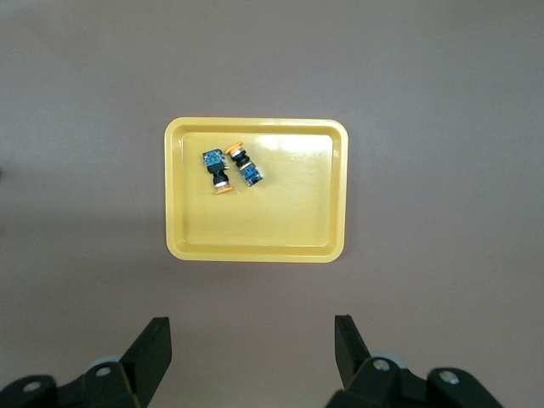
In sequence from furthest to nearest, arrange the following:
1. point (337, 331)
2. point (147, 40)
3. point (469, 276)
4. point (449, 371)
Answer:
1. point (469, 276)
2. point (147, 40)
3. point (337, 331)
4. point (449, 371)

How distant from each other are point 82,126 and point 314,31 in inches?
18.52

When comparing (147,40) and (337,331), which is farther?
(147,40)

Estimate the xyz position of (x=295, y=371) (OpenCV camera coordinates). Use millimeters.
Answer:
(44, 339, 669)

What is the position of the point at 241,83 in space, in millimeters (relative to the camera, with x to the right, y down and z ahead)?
(-60, -226, 610)

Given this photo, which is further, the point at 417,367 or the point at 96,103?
the point at 417,367

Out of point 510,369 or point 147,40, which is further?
point 510,369

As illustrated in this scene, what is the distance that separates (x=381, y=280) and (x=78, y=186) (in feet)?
2.033

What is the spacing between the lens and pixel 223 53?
0.604m

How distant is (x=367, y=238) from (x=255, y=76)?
0.374 metres

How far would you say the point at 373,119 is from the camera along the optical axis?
2.011 feet

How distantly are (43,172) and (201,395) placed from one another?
21.58 inches

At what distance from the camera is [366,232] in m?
0.636

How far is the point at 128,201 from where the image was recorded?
63.7 centimetres

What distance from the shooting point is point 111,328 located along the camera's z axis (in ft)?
2.181

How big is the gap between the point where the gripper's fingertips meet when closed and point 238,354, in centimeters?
56.3

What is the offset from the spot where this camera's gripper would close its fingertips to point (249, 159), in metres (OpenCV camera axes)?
(-0.033, -0.143, 0.433)

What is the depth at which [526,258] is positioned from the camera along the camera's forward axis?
2.088 feet

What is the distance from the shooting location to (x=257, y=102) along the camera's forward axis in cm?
61.3

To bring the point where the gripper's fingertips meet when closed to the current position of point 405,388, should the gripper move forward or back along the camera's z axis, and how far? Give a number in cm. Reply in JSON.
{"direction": "back", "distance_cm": 6.2}

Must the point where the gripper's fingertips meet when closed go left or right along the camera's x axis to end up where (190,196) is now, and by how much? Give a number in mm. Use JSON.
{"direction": "left", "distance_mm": 149}

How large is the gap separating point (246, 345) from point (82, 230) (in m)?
0.397

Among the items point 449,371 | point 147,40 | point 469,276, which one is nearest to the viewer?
point 449,371

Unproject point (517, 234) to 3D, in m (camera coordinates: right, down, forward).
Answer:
(0.472, 0.056, 0.631)

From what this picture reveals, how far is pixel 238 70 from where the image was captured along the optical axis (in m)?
0.607

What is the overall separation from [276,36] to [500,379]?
0.809 metres

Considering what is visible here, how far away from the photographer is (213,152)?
1.930ft
